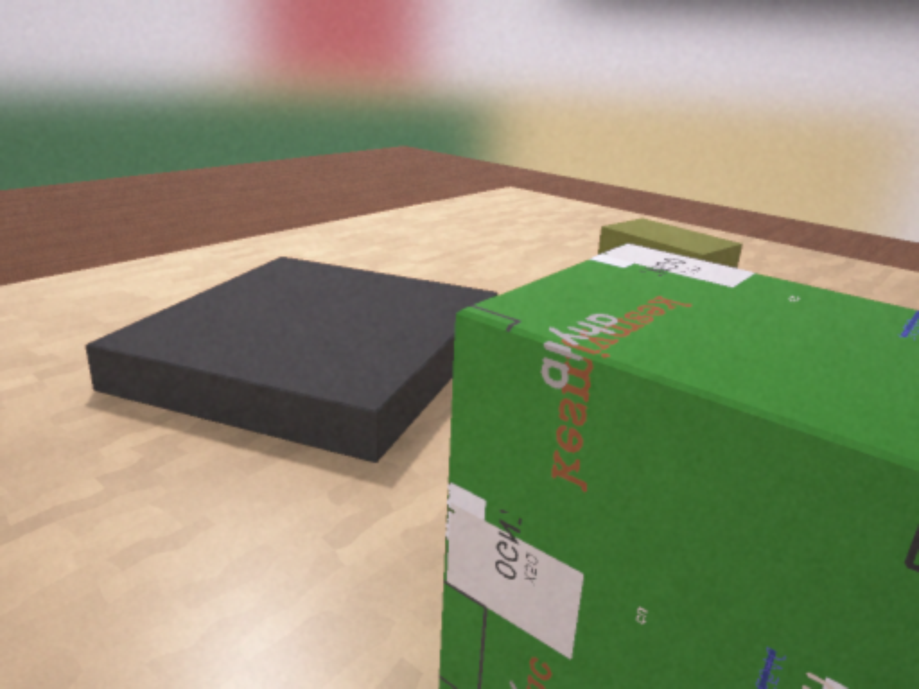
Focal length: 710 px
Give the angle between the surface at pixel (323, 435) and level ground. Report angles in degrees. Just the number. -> 90
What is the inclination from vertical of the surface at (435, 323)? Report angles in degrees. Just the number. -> 90
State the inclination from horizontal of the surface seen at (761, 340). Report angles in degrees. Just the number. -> 0
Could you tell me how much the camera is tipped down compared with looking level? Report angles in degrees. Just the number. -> 24
